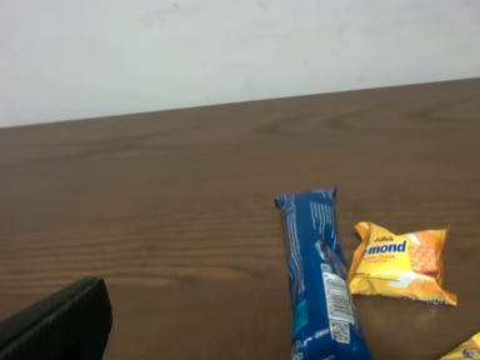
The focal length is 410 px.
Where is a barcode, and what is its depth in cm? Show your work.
Pixel: (338, 301)
Edges: (332, 273), (342, 320)
Apparent size = sqrt((342 - 332)**2 + (320 - 273)**2) = 48 px
Real size ~ 3.1 cm
Depth = focal length * real size / apparent size = 410 * 3.1 / 48 = 26.5 cm
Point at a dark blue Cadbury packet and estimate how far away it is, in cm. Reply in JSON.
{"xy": [330, 351], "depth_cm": 22.2}
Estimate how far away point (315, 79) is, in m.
0.604
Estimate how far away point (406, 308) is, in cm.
28.1
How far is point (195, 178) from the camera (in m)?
0.450
